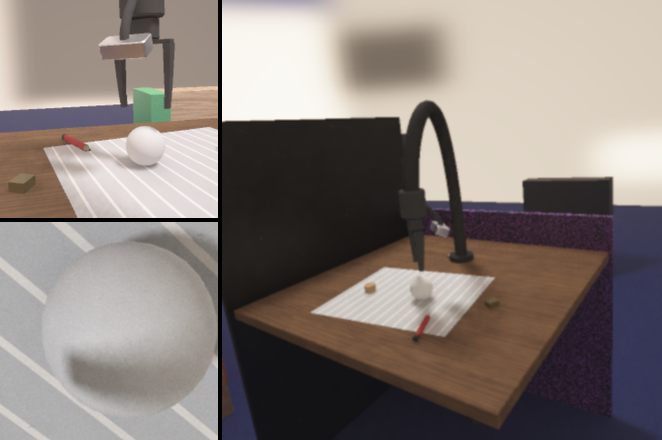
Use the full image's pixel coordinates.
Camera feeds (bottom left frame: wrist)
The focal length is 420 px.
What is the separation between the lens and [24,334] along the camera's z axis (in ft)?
0.67

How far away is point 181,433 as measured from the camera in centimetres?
22.1

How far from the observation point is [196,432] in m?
0.22

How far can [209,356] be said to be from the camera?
147mm

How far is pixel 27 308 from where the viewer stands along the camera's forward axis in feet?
0.65

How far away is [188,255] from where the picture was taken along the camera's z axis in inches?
7.22

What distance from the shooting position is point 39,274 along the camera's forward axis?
192mm
